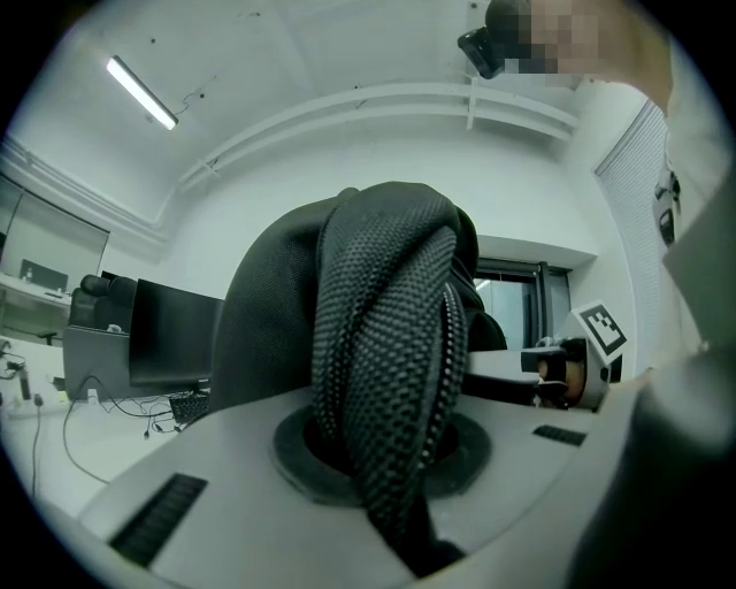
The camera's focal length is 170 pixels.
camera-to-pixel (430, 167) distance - 1.09 m.
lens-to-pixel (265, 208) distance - 1.36 m.
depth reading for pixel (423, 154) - 1.13 m.
